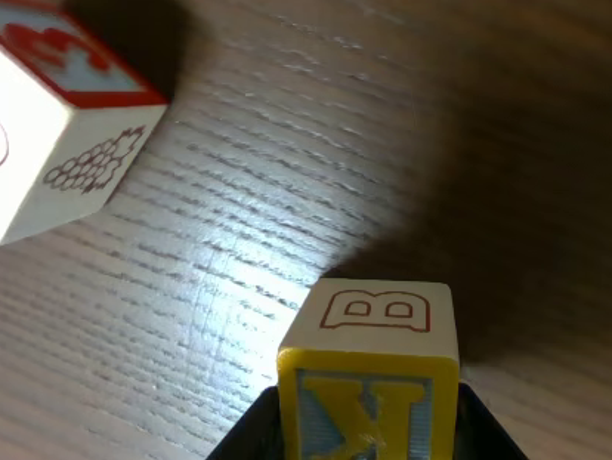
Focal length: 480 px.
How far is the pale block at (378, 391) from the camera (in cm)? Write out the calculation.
Physical size ≈ 2.9 cm
Edge pixels: (280, 387), (455, 395)
Size in pixels = √((455 − 280)² + (395 − 387)²) = 175 px
Distance from the camera = focal length × physical size / size in pixels = 480 × 2.9 / 175 = 8.0 cm
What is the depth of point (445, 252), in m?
0.10
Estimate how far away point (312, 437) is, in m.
0.08
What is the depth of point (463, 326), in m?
0.11
